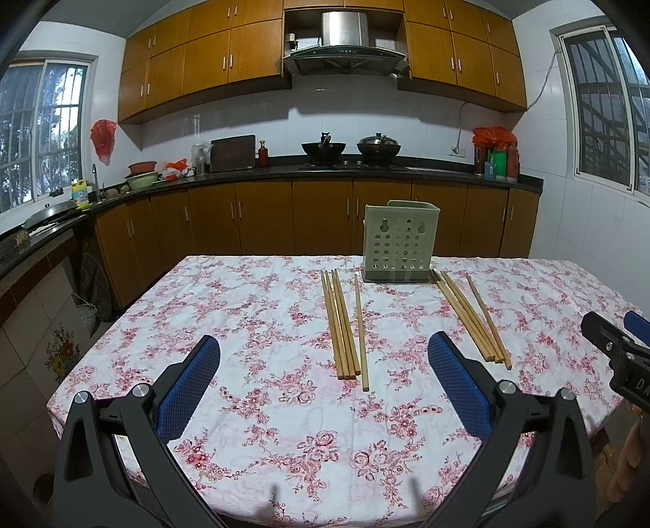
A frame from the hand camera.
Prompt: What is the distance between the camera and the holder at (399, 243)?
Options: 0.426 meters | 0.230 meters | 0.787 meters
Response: 0.426 meters

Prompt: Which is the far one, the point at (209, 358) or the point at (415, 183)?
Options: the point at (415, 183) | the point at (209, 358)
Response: the point at (415, 183)

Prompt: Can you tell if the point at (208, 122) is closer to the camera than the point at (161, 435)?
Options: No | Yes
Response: No

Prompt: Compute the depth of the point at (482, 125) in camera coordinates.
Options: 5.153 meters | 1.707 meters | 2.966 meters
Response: 1.707 meters

